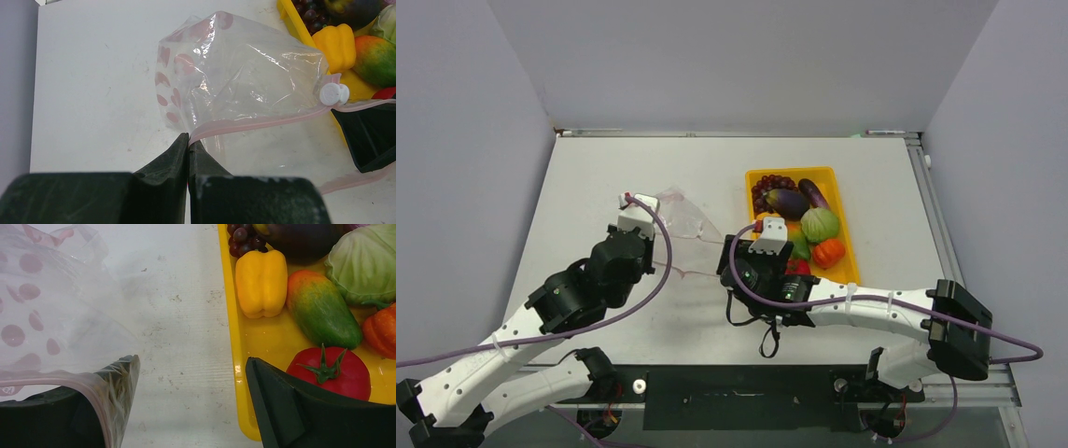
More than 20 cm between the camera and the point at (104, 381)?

No.

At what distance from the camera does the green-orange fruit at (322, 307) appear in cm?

Approximately 22.9 cm.

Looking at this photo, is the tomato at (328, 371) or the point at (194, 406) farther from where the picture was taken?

The point at (194, 406).

